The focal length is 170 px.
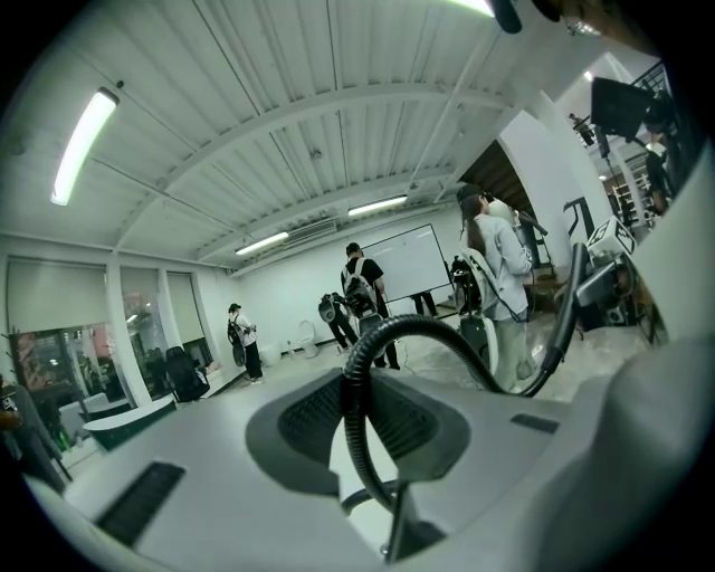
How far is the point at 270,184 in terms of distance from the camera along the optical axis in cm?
197.1

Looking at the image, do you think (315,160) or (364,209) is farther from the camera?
(364,209)

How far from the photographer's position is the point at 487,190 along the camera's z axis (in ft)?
9.426

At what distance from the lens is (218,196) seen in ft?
5.585

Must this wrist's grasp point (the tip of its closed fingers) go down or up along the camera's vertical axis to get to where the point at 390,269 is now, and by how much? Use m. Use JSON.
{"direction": "up", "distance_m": 0.277}

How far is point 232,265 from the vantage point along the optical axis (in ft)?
12.407

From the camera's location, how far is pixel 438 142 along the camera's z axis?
1918 mm

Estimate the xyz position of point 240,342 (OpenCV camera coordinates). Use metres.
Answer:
(-2.161, 1.081, 2.758)

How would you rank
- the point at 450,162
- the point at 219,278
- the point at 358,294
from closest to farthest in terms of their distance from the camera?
the point at 358,294 → the point at 450,162 → the point at 219,278

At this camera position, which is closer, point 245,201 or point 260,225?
point 245,201

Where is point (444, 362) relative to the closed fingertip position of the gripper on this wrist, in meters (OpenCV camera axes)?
(1.042, 0.853, 1.636)

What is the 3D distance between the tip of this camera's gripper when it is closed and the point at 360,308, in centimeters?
165.5

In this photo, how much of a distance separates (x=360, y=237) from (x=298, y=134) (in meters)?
2.800

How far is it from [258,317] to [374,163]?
4332 millimetres

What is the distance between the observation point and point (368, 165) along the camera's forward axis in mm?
2222

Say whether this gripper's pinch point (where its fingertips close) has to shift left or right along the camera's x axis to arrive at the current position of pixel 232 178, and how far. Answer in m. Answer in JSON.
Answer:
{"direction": "left", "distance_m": 1.464}

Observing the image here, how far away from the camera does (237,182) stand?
165.9 centimetres

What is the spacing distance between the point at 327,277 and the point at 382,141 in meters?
3.001

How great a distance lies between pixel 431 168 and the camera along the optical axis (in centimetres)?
258.4

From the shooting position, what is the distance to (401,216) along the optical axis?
375.3cm

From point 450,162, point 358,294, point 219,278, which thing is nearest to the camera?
point 358,294

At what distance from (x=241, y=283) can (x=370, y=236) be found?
11.970 ft

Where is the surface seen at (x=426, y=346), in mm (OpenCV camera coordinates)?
(1046, 899, 2279)

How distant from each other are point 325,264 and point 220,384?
3.465 m

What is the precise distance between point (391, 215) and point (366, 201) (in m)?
0.824

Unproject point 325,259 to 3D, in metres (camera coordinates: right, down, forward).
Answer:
(-0.712, -0.636, 4.058)

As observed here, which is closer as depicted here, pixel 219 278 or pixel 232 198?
pixel 232 198
